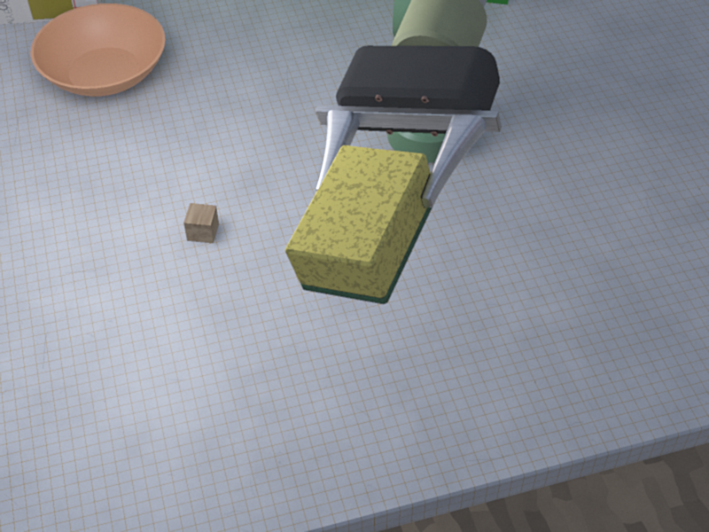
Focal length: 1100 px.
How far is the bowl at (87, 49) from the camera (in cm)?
113.4
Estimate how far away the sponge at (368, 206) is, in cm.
71.7
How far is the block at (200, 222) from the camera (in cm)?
101.1
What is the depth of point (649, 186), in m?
1.06
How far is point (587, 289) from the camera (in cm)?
97.8
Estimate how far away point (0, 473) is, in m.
0.86
